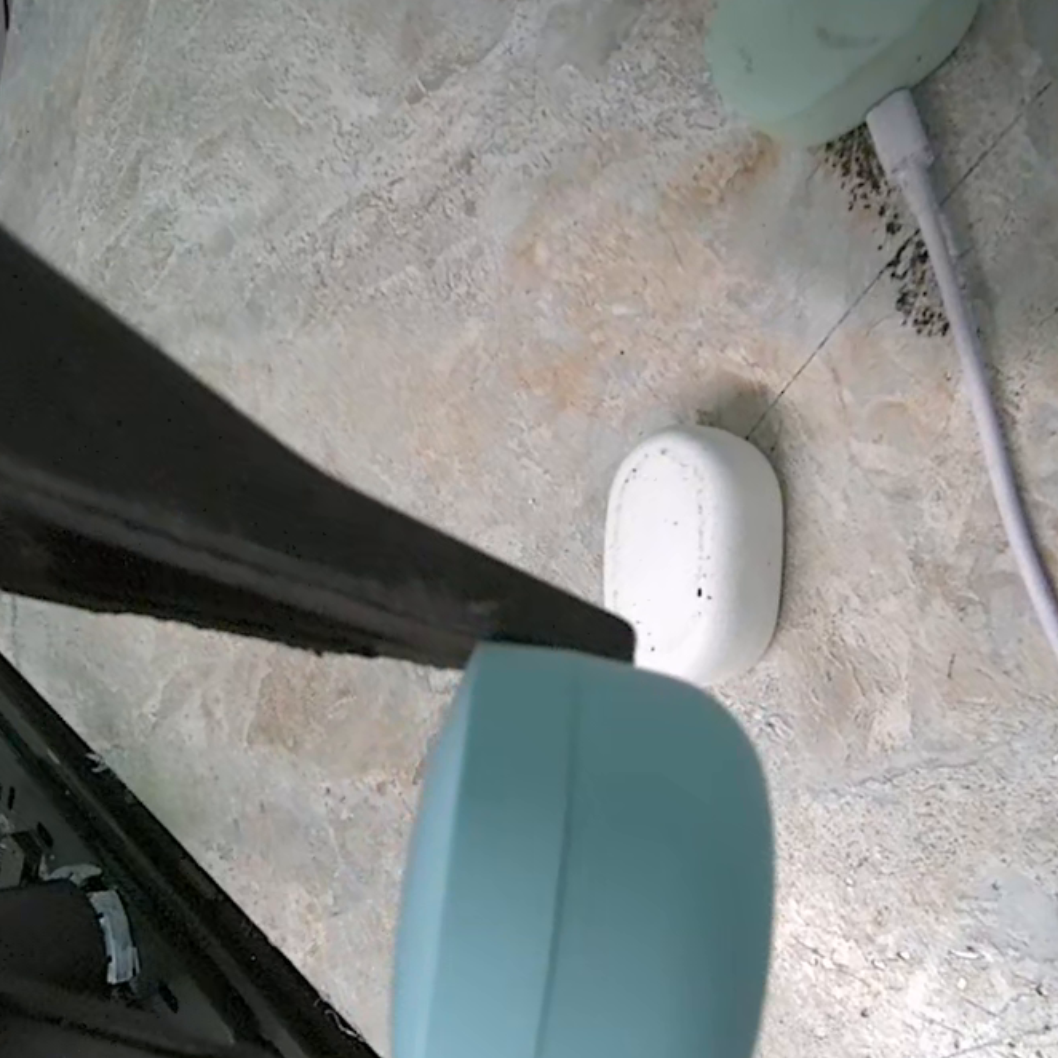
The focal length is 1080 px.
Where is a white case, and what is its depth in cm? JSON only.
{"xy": [691, 553], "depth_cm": 24.7}
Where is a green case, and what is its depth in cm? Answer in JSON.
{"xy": [849, 11], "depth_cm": 22.6}
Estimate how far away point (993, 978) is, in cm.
23.4
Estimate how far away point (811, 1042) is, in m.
0.260
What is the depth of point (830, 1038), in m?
0.257
